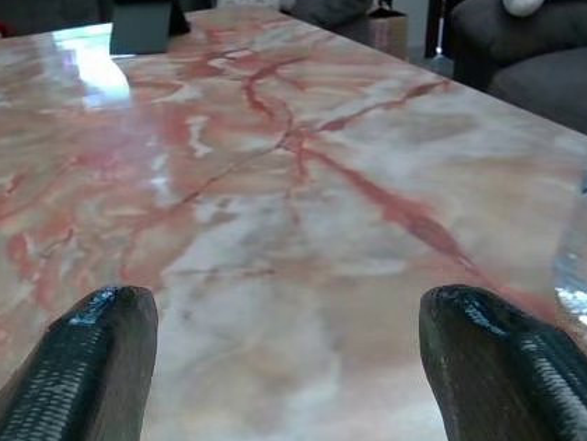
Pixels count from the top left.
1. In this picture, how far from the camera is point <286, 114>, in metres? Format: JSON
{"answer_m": 0.410}
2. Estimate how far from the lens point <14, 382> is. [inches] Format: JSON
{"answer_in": 2.5}
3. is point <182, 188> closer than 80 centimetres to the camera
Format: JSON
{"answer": true}
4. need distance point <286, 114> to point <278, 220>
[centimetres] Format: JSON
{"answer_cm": 15.6}
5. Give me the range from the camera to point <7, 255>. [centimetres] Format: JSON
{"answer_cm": 25.3}
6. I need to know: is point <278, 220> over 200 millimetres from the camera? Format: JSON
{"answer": true}
